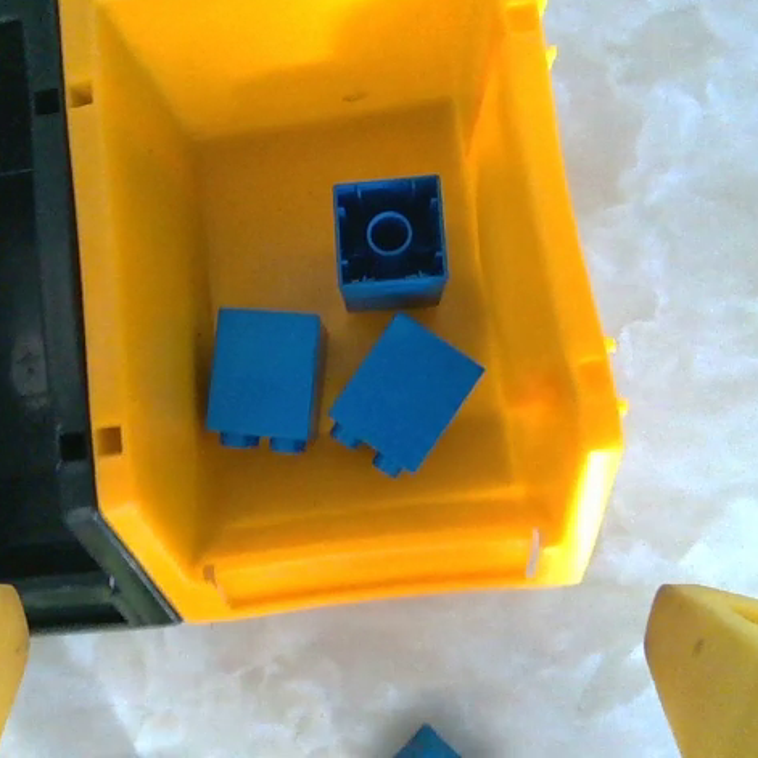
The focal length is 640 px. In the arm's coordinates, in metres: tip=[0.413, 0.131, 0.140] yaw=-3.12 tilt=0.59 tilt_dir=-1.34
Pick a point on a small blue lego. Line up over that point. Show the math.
Small blue lego: at (263, 396)
Going straight down, the gripper lands at: (376, 542)
Gap right in the image ≈ -0.034 m
Gap up in the image ≈ 0.042 m
Image right, in the arm's axes = (cos(yaw), sin(yaw)) = (cos(-3.12), sin(-3.12)) = (-1.000, -0.022)
Image up, in the arm's axes = (-sin(yaw), cos(yaw)) = (0.022, -1.000)
Move = gap right · image right + gap up · image up = -0.034 · (-1.000, -0.022) + 0.042 · (0.022, -1.000) = (0.035, -0.041) m
Goal = tip + move = (0.413, 0.131) + (0.035, -0.041) = (0.448, 0.090) m
Distance to move = √(0.035² + (-0.041)²) = 0.054 m
Lined up already (within 0.02 m)? 0.054 ≥ 0.02, so no
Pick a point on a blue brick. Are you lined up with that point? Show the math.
Blue brick: at (414, 380)
Going straight down, the gripper lands at: (376, 542)
Gap right in the image ≈ 0.011 m
Gap up in the image ≈ 0.046 m
Image right, in the arm's axes = (cos(yaw), sin(yaw)) = (cos(-3.12), sin(-3.12)) = (-1.000, -0.022)
Image up, in the arm's axes = (-sin(yaw), cos(yaw)) = (0.022, -1.000)
Move = gap right · image right + gap up · image up = 0.011 · (-1.000, -0.022) + 0.046 · (0.022, -1.000) = (-0.010, -0.046) m
Goal = tip + move = (0.413, 0.131) + (-0.010, -0.046) = (0.403, 0.085) m
Distance to move = √((-0.010)² + (-0.046)²) = 0.047 m
Lined up (within 0.02 m)? 0.047 ≥ 0.02, so no
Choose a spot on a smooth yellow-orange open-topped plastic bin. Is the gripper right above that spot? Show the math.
Smooth yellow-orange open-topped plastic bin: at (224, 102)
Going straight down, the gripper lands at: (376, 542)
Gap right in the image ≈ -0.050 m
Gap up in the image ≈ 0.142 m
Image right, in the arm's axes = (cos(yaw), sin(yaw)) = (cos(-3.12), sin(-3.12)) = (-1.000, -0.022)
Image up, in the arm's axes = (-sin(yaw), cos(yaw)) = (0.022, -1.000)
Move = gap right · image right + gap up · image up = -0.050 · (-1.000, -0.022) + 0.142 · (0.022, -1.000) = (0.053, -0.141) m
Goal = tip + move = (0.413, 0.131) + (0.053, -0.141) = (0.466, -0.010) m
Distance to move = √(0.053² + (-0.141)²) = 0.151 m
Lined up (within 0.02 m)? 0.151 ≥ 0.02, so no
